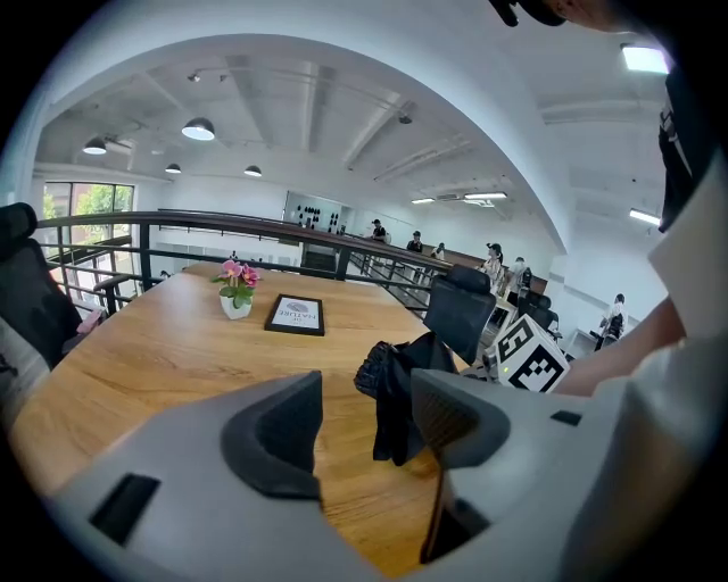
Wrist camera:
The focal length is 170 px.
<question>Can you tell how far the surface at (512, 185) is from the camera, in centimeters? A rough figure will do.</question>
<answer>277</answer>
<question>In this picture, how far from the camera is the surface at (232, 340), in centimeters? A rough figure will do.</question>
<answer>31</answer>
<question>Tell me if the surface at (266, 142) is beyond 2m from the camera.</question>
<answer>Yes</answer>
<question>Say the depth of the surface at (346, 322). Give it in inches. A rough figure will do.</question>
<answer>21</answer>
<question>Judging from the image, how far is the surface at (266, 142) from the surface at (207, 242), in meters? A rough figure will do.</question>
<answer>3.33</answer>
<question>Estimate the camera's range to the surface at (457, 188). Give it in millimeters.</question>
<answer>4026</answer>
